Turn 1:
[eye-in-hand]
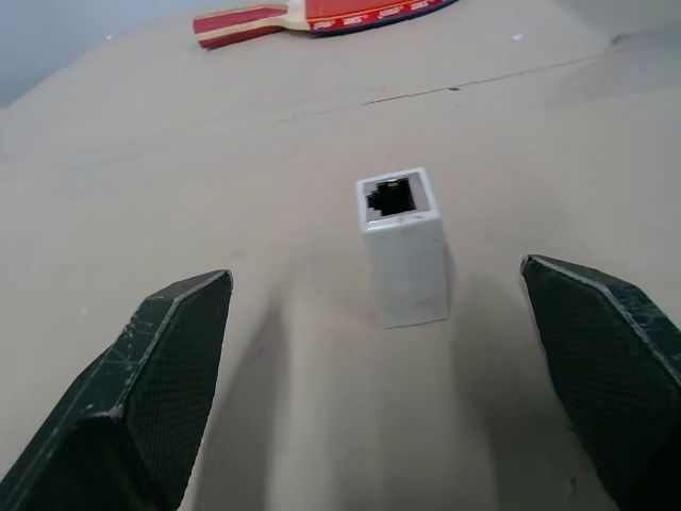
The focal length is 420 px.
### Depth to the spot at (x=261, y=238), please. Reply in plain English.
15.4 centimeters, roughly.

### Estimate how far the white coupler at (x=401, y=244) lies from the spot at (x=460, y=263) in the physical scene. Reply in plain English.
About 3.6 centimeters.

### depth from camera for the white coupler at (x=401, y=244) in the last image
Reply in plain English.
9.4 centimeters, roughly.

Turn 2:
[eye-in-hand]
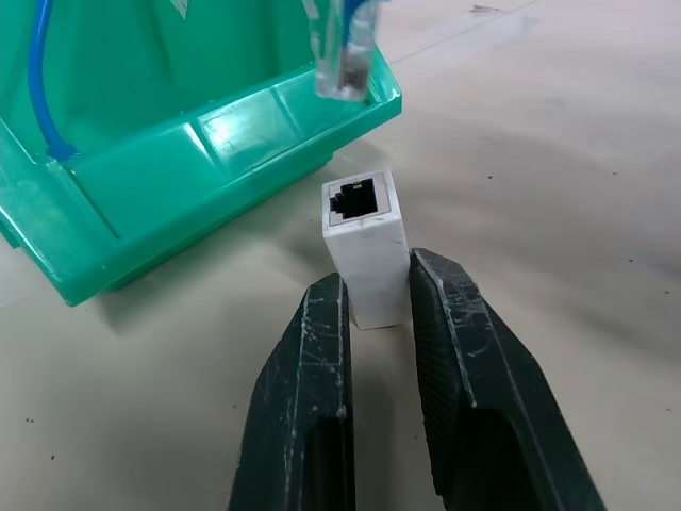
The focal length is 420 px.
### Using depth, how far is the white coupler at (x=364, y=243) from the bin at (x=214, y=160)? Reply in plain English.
5.3 centimeters

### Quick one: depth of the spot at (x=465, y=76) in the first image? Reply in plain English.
It's roughly 22.2 centimeters from the lens.

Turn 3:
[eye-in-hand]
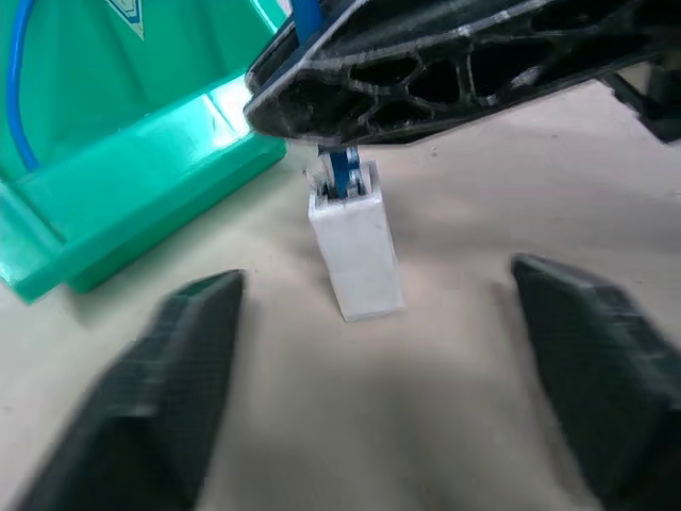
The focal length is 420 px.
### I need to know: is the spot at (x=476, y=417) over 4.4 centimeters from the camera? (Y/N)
Y.

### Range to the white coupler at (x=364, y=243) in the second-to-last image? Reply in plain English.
The white coupler at (x=364, y=243) in the second-to-last image sits about 9.0 centimeters away.

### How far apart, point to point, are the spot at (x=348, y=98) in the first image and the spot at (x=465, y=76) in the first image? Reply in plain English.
Looks like 6.4 centimeters.

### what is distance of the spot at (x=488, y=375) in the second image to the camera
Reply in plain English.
Around 6.1 centimeters.

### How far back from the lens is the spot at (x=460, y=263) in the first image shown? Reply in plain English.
12.3 centimeters from the camera.

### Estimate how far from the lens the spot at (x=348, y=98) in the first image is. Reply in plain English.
About 23.7 centimeters.

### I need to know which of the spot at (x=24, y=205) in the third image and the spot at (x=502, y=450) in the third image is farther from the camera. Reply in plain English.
The spot at (x=24, y=205) in the third image, by depth.

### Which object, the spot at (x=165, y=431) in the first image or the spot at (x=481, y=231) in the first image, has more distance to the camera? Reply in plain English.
The spot at (x=481, y=231) in the first image, by depth.

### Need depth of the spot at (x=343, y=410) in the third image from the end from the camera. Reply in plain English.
The depth is 9.8 centimeters.

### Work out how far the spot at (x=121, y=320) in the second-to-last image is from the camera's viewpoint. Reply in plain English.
Maybe 11.6 centimeters.

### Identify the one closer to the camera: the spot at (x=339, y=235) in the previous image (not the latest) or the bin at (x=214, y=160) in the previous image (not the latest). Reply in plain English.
I'd say the spot at (x=339, y=235) in the previous image (not the latest).

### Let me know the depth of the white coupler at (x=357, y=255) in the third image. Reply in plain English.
It's 9.7 centimeters away.

